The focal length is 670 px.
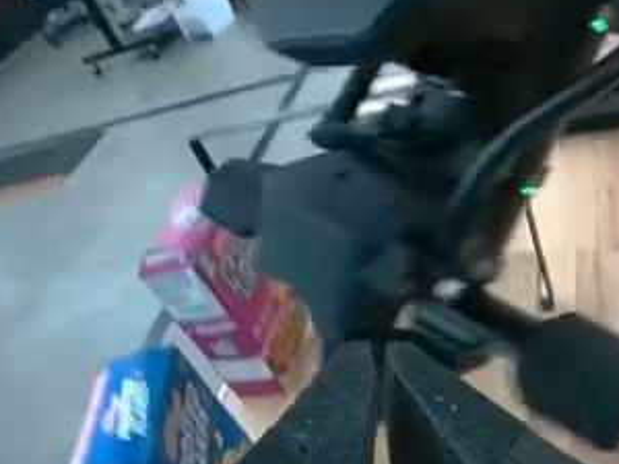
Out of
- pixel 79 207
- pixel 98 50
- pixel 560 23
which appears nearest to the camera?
pixel 560 23

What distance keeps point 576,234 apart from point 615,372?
0.31 m

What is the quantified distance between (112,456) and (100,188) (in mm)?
3014

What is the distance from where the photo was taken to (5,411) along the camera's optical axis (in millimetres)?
2081

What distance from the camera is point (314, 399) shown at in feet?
0.27

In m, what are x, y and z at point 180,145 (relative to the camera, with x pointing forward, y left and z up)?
(3.144, 0.600, 0.404)

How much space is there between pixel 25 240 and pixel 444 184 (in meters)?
3.08

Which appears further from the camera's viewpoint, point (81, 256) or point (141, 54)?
point (141, 54)

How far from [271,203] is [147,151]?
10.307 ft

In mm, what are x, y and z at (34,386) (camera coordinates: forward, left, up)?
(2128, 881, -495)

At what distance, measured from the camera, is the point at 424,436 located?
76 millimetres

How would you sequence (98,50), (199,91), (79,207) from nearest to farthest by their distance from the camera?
(79,207) → (199,91) → (98,50)

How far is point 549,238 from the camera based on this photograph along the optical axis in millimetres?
497

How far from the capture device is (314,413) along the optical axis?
7.7 centimetres

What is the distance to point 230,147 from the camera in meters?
2.91

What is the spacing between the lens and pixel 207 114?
3294mm

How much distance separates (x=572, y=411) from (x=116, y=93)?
4145mm

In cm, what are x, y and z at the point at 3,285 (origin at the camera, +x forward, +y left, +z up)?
(275.5, 126.1, -22.1)

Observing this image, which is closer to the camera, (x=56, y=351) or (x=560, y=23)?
(x=560, y=23)

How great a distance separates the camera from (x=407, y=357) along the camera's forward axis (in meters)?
0.10

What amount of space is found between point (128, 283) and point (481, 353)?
2.26 meters

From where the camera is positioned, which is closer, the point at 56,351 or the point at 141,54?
the point at 56,351

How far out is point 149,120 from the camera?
353.6cm
